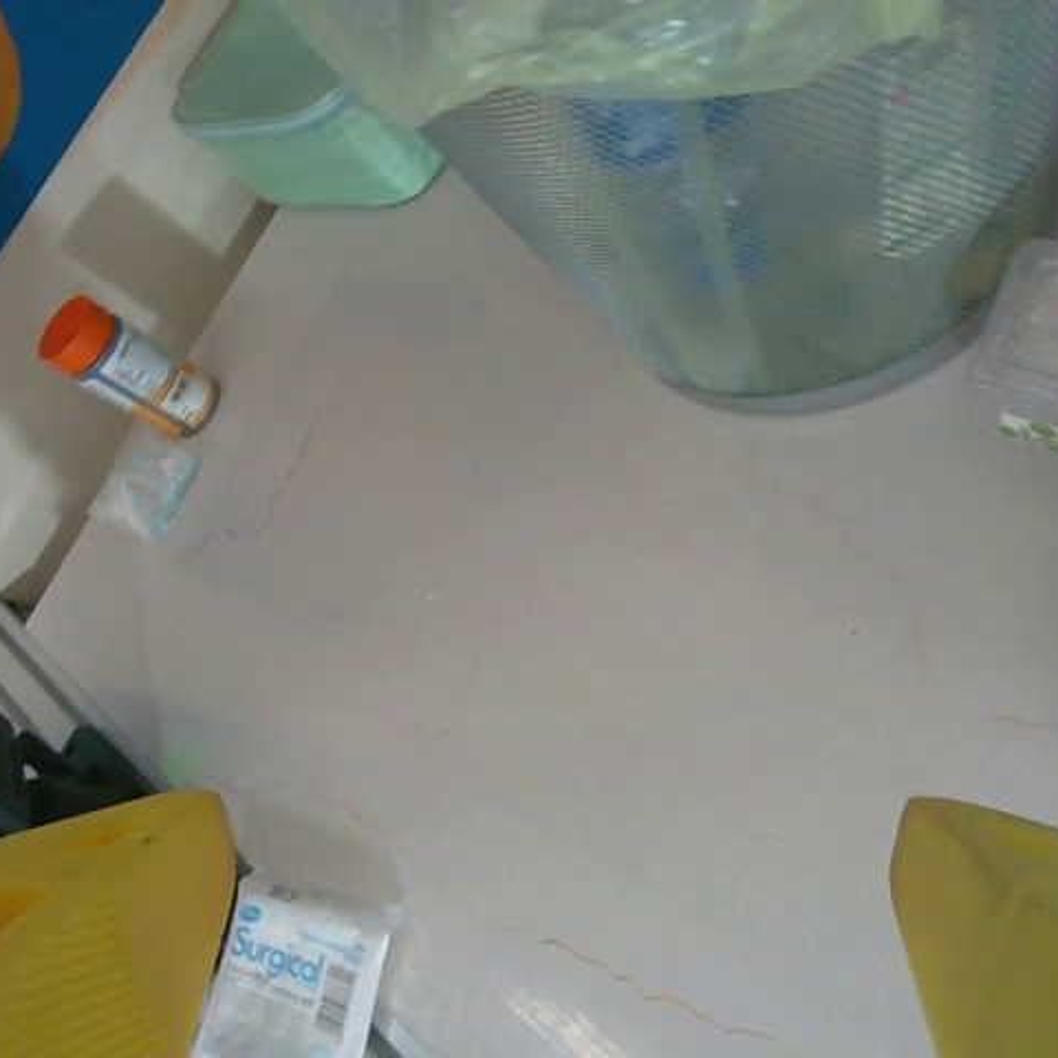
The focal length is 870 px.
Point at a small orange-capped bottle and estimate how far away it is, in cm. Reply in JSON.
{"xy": [87, 342], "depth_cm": 55.0}
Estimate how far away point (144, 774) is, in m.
0.514
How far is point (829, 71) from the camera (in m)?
0.225
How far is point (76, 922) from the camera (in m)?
0.066
